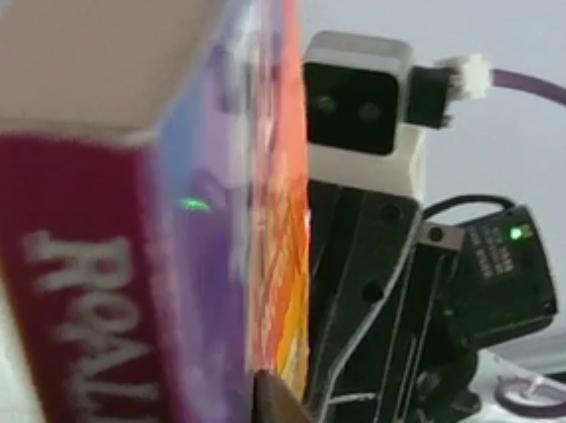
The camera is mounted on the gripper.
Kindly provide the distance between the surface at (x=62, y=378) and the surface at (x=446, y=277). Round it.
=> 27 centimetres
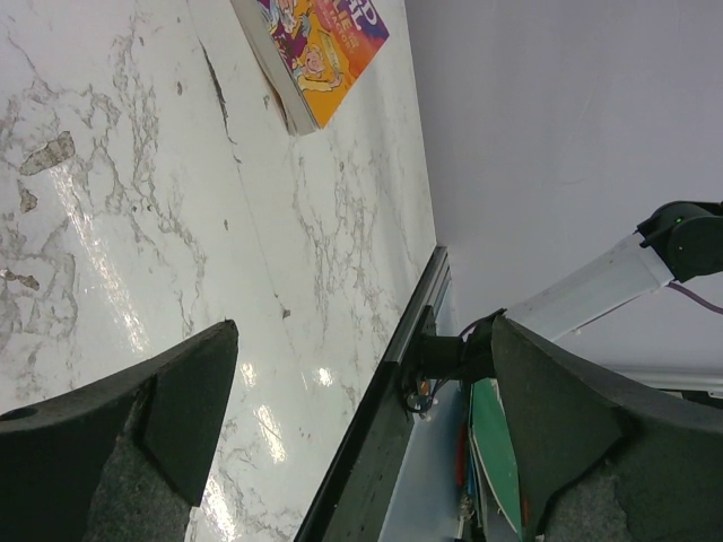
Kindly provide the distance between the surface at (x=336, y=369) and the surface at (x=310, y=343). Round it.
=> 6 centimetres
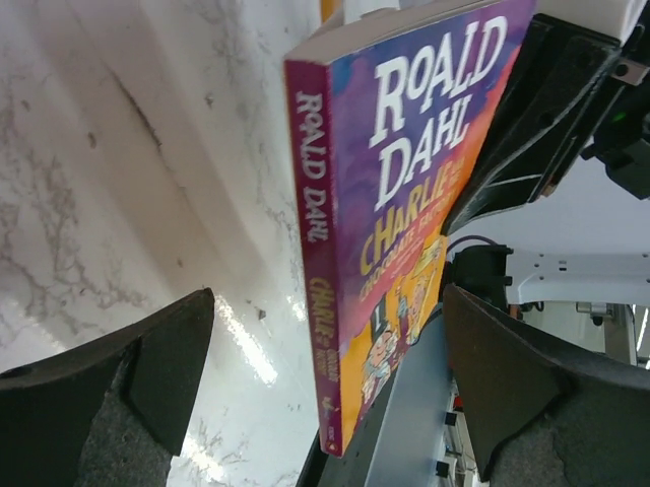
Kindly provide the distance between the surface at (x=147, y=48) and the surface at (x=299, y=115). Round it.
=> 16 centimetres
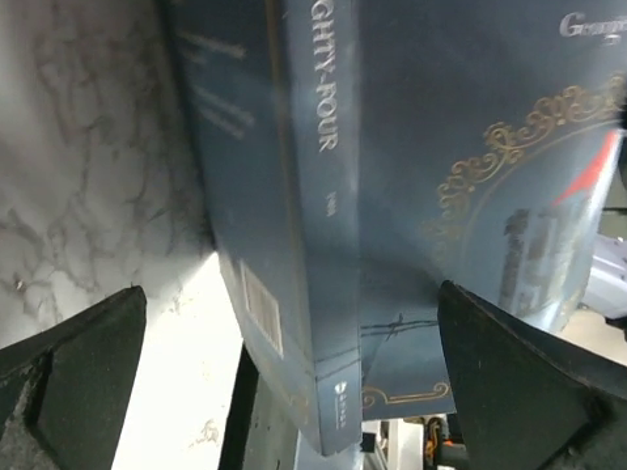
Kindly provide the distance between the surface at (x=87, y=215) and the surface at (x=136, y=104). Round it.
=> 6 centimetres
